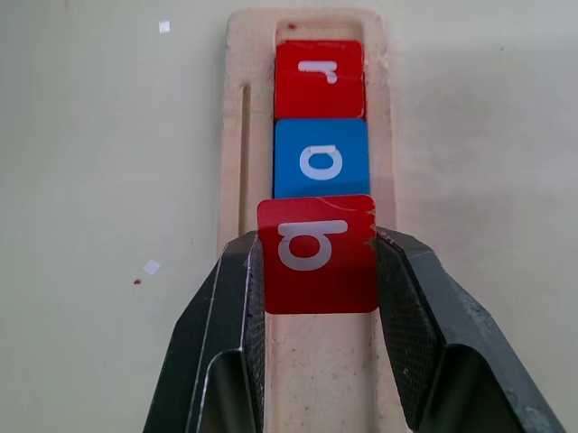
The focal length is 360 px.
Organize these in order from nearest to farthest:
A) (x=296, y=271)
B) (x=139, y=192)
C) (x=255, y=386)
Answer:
(x=255, y=386)
(x=296, y=271)
(x=139, y=192)

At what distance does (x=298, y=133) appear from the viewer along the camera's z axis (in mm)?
118

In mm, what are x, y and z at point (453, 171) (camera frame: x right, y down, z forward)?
(57, -15, 118)

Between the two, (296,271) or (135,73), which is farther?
(135,73)

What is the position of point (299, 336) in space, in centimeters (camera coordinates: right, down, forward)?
(0.5, 3.7, 11.0)

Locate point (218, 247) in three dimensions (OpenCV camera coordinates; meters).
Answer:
(-0.022, 0.011, 0.118)

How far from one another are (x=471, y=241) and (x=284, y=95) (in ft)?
0.256

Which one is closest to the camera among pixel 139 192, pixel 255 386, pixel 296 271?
pixel 255 386

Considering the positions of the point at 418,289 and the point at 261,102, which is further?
the point at 261,102

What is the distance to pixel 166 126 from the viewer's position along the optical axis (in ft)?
0.425

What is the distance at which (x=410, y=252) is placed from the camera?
2.99 inches

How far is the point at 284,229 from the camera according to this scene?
93 millimetres

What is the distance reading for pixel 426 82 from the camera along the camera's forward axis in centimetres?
12.4

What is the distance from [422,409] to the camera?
0.211ft

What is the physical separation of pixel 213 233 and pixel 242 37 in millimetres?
74

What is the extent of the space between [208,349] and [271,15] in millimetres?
124

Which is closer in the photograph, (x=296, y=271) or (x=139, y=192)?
(x=296, y=271)

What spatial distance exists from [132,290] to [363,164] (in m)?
0.088

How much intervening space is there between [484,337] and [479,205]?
0.070 meters

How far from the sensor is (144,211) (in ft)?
0.408

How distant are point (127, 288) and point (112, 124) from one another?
6.1cm

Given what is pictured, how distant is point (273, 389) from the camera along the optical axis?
107 millimetres

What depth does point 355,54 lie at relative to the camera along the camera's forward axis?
12.3 cm
